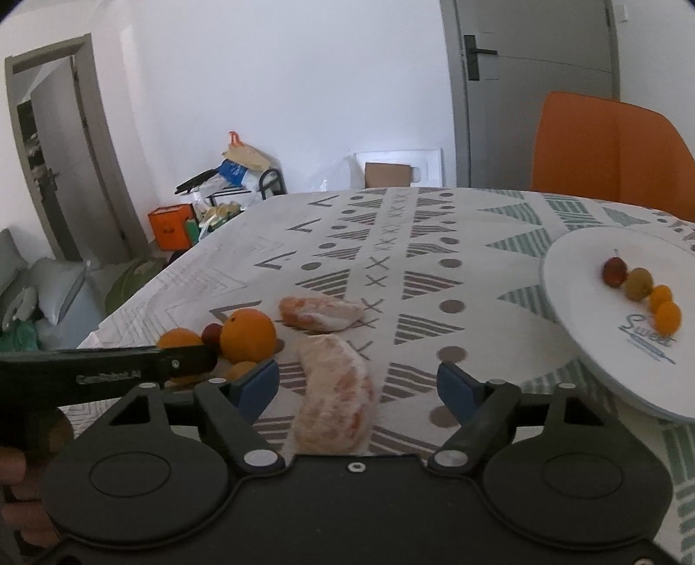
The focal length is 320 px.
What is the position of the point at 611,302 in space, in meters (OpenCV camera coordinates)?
(0.203, 0.012, 0.201)

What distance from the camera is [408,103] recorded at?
4.655ft

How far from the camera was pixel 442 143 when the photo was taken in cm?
148.9

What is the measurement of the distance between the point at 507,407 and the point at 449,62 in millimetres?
1637

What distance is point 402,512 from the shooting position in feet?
0.141

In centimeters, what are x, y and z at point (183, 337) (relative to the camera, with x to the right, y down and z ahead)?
(-11.6, 3.3, 19.3)

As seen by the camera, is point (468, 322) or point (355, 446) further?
point (468, 322)

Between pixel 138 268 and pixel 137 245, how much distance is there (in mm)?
299

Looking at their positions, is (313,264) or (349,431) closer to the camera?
(349,431)

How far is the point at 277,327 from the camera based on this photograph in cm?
24.8

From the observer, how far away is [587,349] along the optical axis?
0.446ft

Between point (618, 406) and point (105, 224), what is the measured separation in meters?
3.176

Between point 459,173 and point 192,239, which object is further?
point 192,239

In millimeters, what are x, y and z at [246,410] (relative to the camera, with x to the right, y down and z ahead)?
(-37, 41, 99)

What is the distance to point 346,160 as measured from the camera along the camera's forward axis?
1.557 meters

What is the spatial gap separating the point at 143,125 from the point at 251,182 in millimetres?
1298

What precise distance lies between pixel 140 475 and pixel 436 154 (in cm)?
168.8

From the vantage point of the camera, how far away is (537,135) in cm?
52.4

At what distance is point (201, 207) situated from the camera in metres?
1.875

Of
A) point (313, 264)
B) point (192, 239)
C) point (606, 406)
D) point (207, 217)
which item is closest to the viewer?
point (606, 406)

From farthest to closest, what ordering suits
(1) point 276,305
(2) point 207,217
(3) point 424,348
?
(2) point 207,217, (1) point 276,305, (3) point 424,348

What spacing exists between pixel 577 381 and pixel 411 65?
1615mm

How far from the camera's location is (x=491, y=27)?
1051 mm
